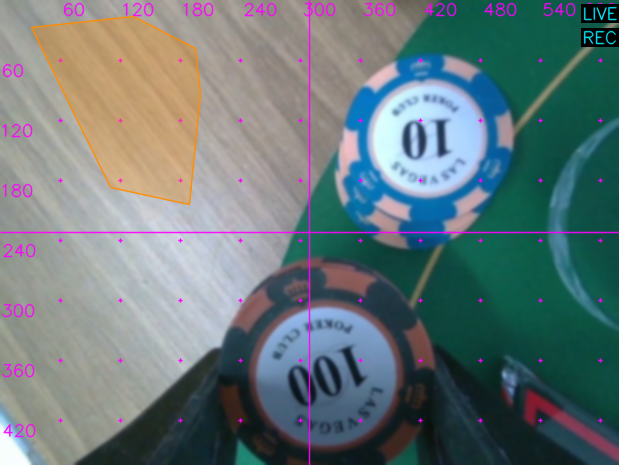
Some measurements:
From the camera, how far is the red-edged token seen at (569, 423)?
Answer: 96 millimeters
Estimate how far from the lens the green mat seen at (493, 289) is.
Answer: 107 millimeters
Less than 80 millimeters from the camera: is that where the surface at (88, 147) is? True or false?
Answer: False
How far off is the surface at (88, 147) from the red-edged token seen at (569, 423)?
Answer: 146 millimeters
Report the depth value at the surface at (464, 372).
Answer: 77 millimeters
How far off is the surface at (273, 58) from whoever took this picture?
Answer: 114 millimeters
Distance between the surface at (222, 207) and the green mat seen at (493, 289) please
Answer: 76 millimeters
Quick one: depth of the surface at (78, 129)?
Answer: 123 millimeters
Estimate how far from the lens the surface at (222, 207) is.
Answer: 118 millimeters
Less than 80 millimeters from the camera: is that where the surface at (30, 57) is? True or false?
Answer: False
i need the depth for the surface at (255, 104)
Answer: 115 millimeters
